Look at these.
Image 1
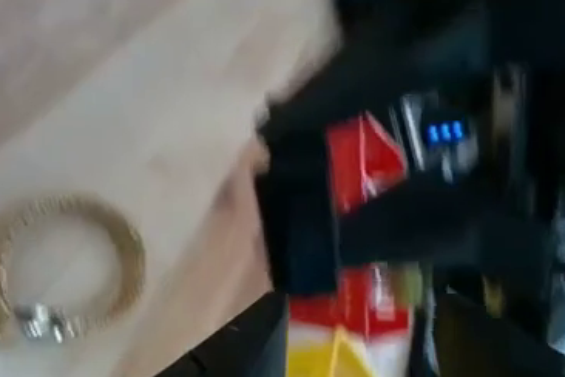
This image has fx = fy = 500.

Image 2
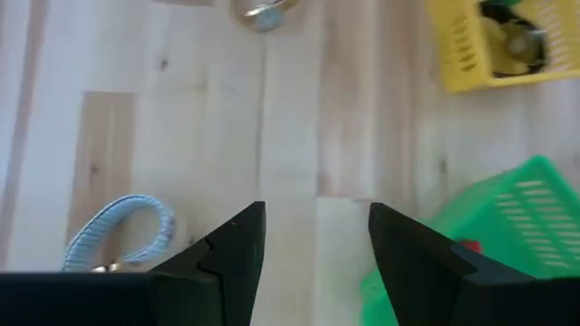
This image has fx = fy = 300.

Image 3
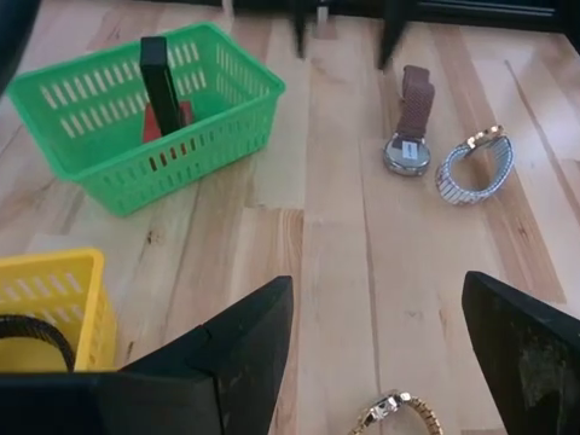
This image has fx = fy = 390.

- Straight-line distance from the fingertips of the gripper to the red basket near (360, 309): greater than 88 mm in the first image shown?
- yes
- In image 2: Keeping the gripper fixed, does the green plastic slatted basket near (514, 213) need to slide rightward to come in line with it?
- no
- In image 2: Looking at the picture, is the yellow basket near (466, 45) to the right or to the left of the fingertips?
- right
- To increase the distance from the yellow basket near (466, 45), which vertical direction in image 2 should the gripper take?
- down
